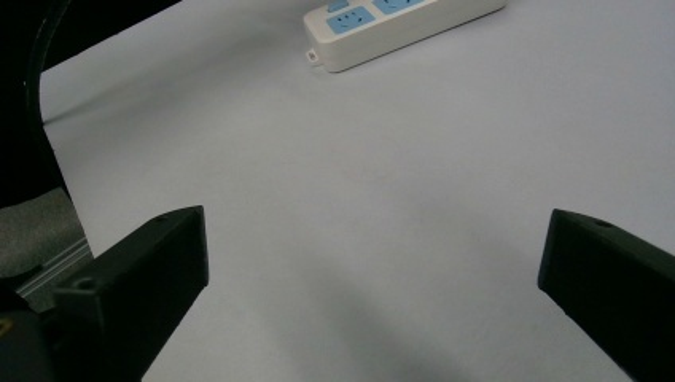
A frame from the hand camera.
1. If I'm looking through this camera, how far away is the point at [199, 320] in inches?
Approx. 7.1 inches
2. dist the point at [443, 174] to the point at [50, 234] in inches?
Approx. 47.7 inches
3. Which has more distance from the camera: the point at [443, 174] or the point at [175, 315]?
The point at [443, 174]
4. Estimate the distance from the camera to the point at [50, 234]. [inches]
Approx. 39.4 inches
